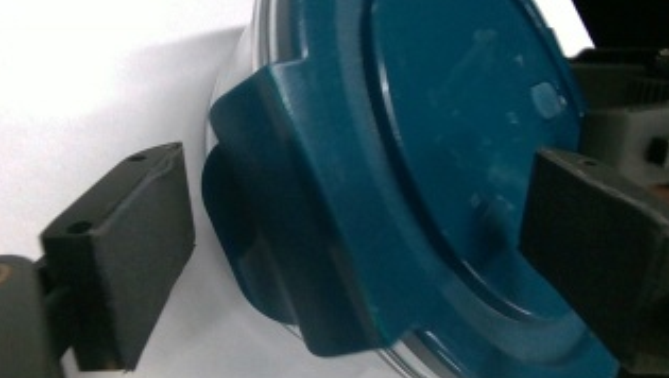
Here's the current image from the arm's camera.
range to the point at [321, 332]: 0.080 metres
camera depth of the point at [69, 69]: 0.119 metres
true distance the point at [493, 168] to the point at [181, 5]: 0.111 metres
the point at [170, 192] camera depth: 0.090 metres
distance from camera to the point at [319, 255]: 0.076 metres
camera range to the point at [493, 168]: 0.110 metres
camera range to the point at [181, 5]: 0.149 metres
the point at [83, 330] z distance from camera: 0.067 metres
